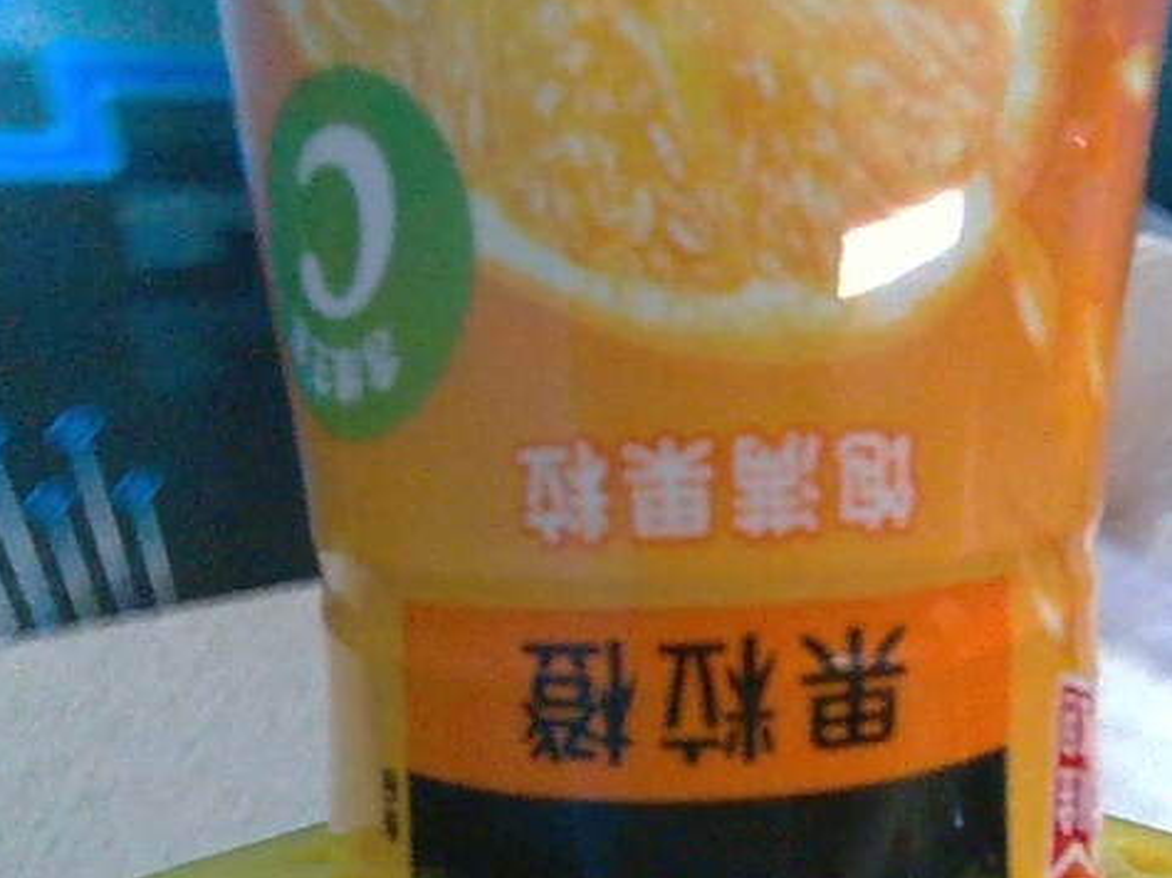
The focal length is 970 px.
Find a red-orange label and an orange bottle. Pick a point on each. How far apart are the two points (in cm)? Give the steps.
Red-orange label: at (696, 703), depth ~ 5.5 cm
Orange bottle: at (703, 238), depth ~ 5.4 cm
Gap in the image plane ~ 2.6 cm
Depth gap = 5.5 - 5.4 = 0.1 cm
Total distance = sqrt(gap in the image plane**2 + depth gap**2) = sqrt(2.6**2 + 0.1**2) = 2.6 cm
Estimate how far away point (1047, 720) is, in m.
0.061
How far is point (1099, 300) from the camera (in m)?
0.064
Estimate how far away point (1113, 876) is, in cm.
7.3
